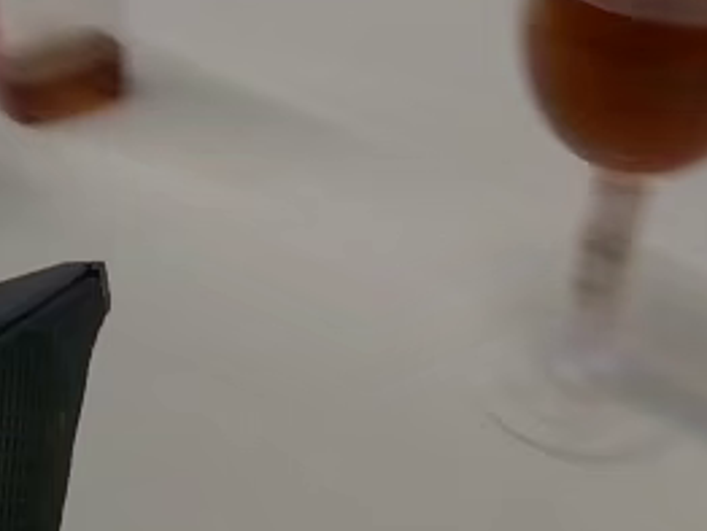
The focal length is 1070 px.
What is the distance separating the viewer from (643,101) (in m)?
0.245

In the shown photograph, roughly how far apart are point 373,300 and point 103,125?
15.1 cm

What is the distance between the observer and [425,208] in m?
0.395

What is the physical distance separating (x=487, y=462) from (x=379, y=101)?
0.209 meters

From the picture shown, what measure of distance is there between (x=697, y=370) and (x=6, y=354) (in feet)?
0.938

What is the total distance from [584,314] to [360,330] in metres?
0.071

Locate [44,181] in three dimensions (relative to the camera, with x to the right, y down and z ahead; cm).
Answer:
(-11.5, -3.1, 39.5)

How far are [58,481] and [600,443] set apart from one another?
0.237 metres

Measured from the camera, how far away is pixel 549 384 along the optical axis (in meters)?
0.323

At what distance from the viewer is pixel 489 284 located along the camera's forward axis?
0.360m

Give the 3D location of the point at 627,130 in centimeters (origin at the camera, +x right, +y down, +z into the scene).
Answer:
(6.6, -3.2, 25.2)

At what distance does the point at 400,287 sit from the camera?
35.6cm

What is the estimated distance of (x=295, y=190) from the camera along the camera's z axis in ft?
1.317

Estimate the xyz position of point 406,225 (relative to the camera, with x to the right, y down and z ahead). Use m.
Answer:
(0.019, -0.015, 0.386)

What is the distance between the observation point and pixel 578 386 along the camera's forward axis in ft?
1.059

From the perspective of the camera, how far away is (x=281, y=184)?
403mm

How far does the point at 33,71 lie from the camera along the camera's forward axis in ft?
1.362
